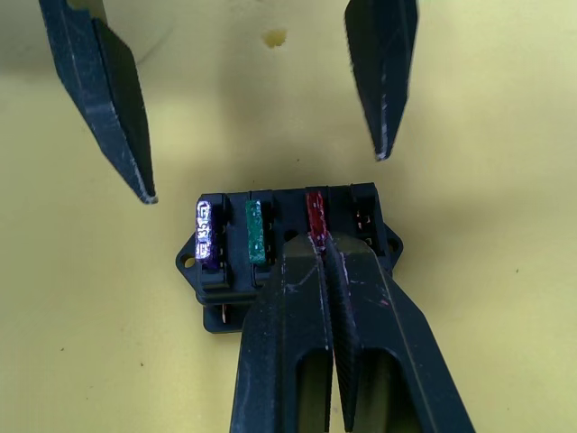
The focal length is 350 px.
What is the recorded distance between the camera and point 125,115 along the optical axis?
0.307ft

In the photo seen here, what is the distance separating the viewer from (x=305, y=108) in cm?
15.3

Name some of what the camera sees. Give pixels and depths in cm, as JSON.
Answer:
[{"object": "red fuse", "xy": [315, 216], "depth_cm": 10.9}]

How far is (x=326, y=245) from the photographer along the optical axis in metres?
0.093

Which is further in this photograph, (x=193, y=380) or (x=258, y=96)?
(x=258, y=96)

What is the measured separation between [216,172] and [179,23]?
0.092 metres

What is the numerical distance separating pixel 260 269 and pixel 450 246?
7.0cm

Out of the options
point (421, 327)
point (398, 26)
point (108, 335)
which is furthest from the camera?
point (108, 335)

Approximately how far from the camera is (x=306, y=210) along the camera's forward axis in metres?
0.119

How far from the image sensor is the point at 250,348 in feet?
0.200

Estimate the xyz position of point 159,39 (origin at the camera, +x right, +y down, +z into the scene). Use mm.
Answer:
(-65, -88, 176)

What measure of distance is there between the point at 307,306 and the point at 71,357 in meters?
0.105

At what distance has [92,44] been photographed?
0.291 feet

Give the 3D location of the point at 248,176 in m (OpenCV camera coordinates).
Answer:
(-0.016, -0.015, 0.143)

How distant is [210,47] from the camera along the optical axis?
0.173 meters

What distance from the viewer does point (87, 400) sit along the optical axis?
11.9 cm

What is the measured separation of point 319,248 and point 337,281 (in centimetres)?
2.1

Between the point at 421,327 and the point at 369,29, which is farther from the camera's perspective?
the point at 369,29
